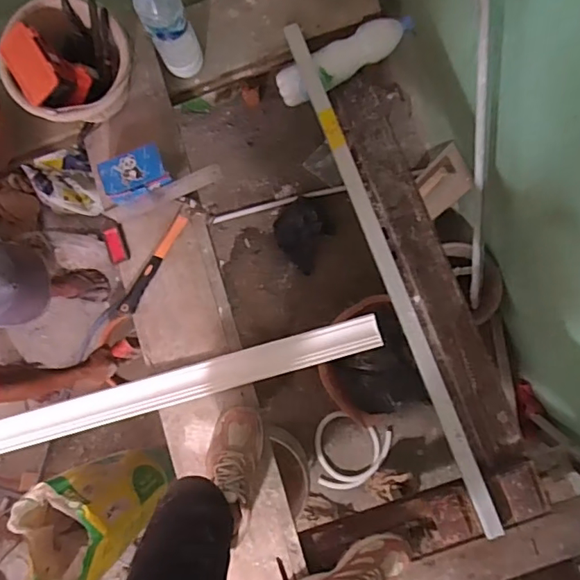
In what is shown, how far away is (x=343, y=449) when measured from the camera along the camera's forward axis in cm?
183.5

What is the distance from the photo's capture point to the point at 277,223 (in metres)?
1.904

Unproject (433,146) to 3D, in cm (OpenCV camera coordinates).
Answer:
(50.5, -50.5, 185.7)

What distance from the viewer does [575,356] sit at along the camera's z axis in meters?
1.413

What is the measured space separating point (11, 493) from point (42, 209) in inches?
40.31

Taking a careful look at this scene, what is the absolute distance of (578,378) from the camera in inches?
56.63

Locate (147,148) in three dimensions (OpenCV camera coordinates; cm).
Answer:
(-29.7, -29.5, 109.8)

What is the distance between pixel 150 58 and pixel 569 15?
85.4 cm

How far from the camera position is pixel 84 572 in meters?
1.376

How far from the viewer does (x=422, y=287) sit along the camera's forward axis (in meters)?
1.212

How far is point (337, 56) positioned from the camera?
1.209 metres

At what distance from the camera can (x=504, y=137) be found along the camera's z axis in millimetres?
1334

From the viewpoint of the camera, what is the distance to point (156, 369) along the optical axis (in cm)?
112.2

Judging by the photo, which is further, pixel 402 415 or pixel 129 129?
pixel 402 415

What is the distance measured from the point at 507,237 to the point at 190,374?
1.000 m

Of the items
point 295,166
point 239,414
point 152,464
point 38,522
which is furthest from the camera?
point 295,166

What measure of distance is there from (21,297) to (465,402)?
0.958m

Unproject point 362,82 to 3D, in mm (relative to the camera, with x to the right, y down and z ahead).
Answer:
(170, -487, 1238)

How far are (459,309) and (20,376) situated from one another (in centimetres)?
106.5

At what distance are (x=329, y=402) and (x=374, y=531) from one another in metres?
0.726

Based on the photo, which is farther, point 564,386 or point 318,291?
point 318,291

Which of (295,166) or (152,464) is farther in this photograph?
(295,166)

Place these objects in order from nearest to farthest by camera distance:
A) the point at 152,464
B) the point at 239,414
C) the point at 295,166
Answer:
the point at 239,414, the point at 152,464, the point at 295,166
